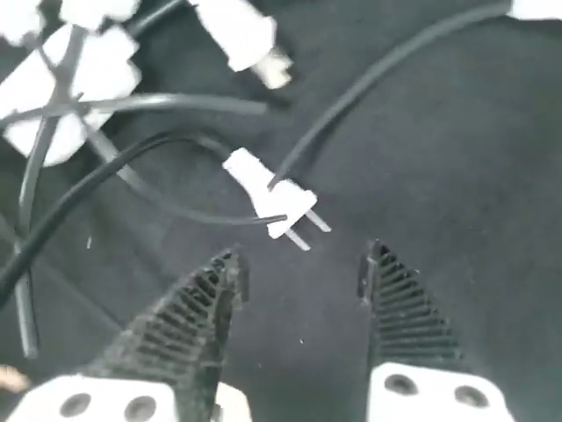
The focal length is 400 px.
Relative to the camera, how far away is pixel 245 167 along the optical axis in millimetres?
174

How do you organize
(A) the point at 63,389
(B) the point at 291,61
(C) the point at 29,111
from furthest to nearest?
(B) the point at 291,61
(C) the point at 29,111
(A) the point at 63,389

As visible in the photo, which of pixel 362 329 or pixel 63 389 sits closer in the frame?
pixel 63 389

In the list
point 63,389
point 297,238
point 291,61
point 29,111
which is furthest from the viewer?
point 297,238

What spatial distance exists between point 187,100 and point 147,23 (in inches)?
1.48

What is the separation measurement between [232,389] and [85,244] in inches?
4.16

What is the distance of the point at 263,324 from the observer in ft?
0.66

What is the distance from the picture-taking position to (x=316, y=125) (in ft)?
0.57

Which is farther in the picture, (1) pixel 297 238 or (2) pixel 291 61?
(1) pixel 297 238

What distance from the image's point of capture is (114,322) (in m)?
0.19

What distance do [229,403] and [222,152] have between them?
13.4 cm

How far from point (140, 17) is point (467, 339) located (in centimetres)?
22.2

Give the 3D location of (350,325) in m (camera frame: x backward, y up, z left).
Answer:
(-0.207, -0.063, -0.039)

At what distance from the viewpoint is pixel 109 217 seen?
0.18m

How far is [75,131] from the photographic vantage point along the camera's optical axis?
15.2 cm

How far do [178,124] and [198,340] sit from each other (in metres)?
0.10

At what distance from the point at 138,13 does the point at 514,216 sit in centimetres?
19.3

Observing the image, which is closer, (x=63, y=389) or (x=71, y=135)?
(x=63, y=389)

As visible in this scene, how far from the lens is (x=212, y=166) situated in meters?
0.18

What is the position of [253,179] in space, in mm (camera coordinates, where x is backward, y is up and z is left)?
(-173, 11, 10)

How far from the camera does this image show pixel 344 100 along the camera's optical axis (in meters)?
0.17

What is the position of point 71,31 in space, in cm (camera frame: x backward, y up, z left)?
(-14.1, 6.1, 7.2)

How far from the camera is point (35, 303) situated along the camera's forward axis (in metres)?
0.19
